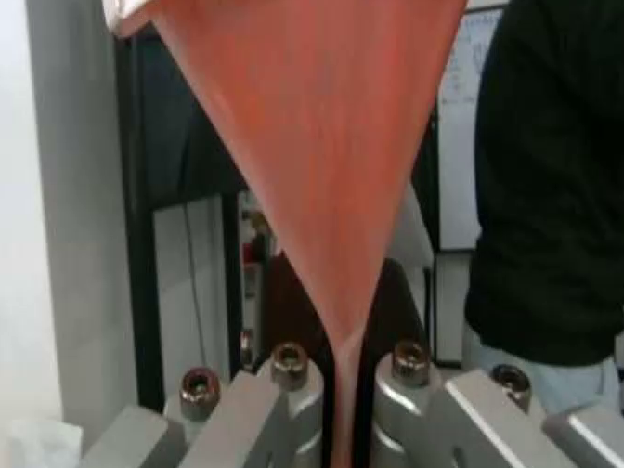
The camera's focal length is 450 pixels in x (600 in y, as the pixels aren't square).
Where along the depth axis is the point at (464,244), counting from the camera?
2543 mm, roughly.
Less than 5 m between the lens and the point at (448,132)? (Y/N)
Y
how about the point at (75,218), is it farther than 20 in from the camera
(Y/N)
Y
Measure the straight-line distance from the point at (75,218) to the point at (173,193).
They're about 210 mm apart.
